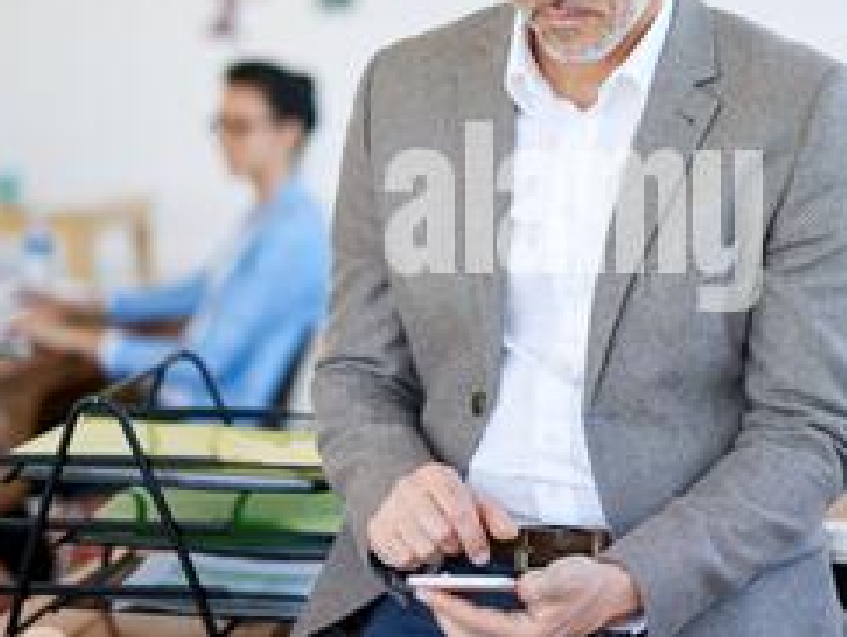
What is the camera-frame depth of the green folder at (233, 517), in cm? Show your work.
Edges: (96, 515), (341, 520)
Real span parallel to the image plane ≈ 19.7 cm
Span in the image = √((341 − 96)² + (520 − 515)²) = 245 px
Focal length ≈ 1950 px
Depth = focal length × real span ÷ span in the image = 1950 × 19.7 ÷ 245 = 156.8 cm
